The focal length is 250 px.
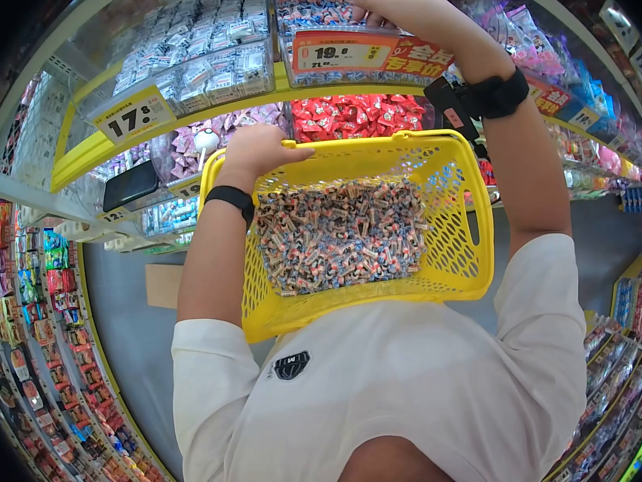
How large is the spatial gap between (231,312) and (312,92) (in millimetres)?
278

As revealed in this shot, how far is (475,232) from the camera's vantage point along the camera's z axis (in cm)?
40.4

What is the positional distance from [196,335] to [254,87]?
27.4 centimetres

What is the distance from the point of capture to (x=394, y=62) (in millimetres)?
208

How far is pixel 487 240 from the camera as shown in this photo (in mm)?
372

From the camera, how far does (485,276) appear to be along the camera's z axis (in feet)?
1.239

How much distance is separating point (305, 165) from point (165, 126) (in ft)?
0.836

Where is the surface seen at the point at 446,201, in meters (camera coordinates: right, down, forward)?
(0.268, -0.086, 0.476)

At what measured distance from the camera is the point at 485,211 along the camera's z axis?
37.3cm

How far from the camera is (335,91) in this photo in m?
0.262

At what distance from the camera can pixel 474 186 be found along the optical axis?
0.380 metres

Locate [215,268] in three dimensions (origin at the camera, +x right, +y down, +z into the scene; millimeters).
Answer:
(-114, 29, 249)

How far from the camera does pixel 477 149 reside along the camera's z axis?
0.750ft

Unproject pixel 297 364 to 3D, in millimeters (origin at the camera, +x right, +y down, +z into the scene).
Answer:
(-24, 118, 214)

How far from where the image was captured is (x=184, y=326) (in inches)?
8.29

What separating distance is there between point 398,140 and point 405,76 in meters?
0.133

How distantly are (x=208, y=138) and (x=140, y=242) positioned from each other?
69.6cm

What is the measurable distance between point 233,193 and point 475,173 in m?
0.404
